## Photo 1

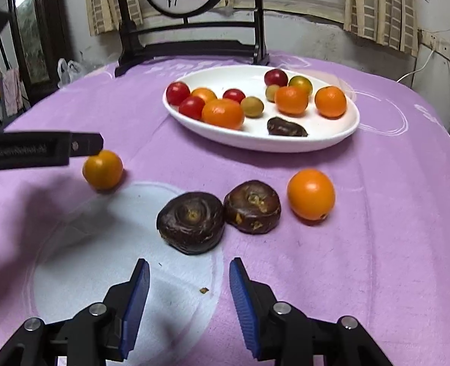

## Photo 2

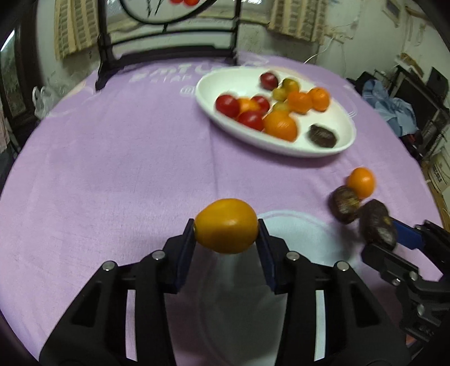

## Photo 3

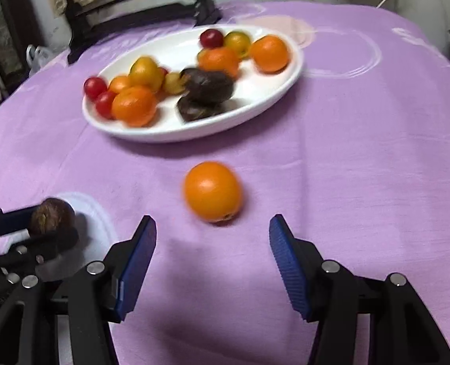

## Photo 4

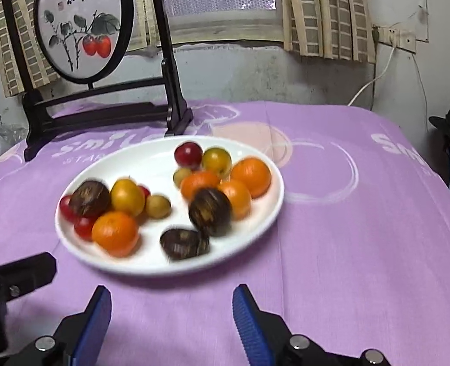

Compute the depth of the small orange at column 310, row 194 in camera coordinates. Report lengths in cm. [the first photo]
16.0 centimeters.
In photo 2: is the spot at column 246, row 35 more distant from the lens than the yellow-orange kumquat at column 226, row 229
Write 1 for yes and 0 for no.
1
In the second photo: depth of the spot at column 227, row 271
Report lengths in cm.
12.0 centimeters.
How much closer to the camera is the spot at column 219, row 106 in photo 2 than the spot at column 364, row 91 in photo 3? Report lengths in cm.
3.6 centimeters.
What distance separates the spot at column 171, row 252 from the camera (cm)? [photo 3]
15.3 centimeters.
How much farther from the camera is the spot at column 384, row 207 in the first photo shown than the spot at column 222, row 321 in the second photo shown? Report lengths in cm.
8.5 centimeters.
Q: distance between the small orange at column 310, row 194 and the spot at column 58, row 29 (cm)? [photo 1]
173.0 centimeters.
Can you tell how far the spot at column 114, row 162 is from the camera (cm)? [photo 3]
21.2 centimeters.
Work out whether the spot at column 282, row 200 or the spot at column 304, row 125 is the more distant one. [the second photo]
The spot at column 304, row 125.
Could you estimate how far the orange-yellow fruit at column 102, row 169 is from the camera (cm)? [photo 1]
18.5 centimeters.
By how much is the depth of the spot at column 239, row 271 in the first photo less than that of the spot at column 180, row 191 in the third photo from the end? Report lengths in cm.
5.2 centimeters.
